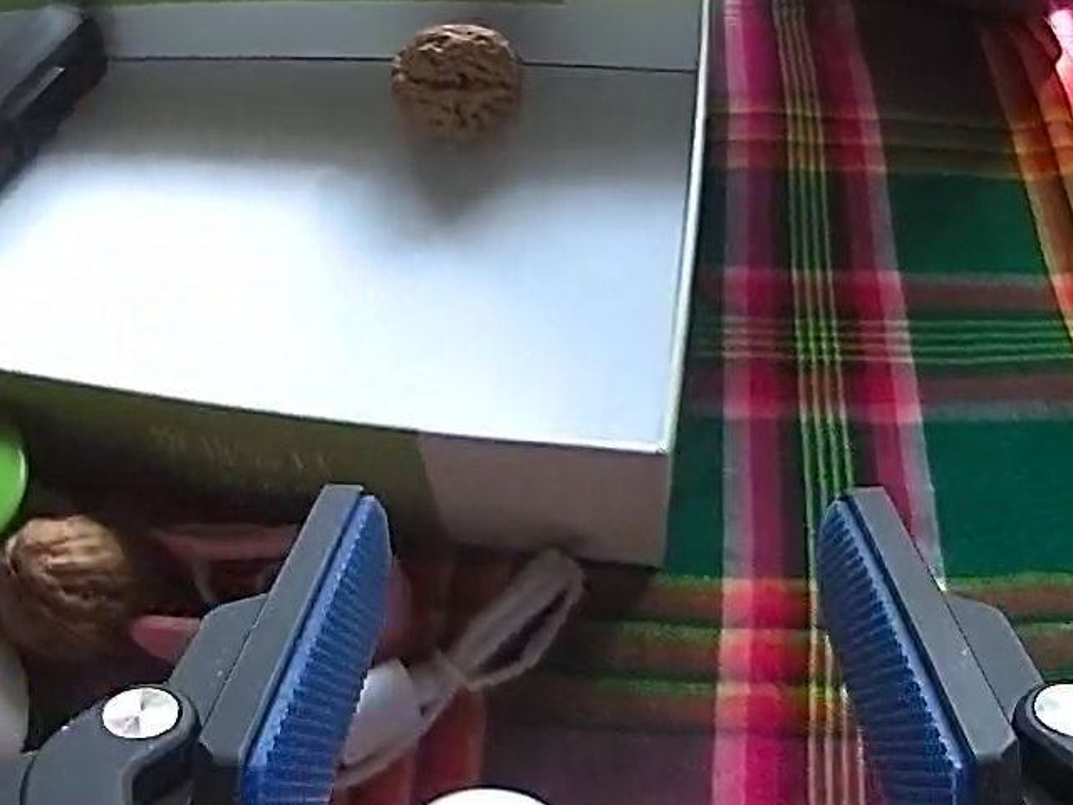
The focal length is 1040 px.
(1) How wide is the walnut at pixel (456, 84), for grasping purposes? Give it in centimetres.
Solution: 3.1 cm
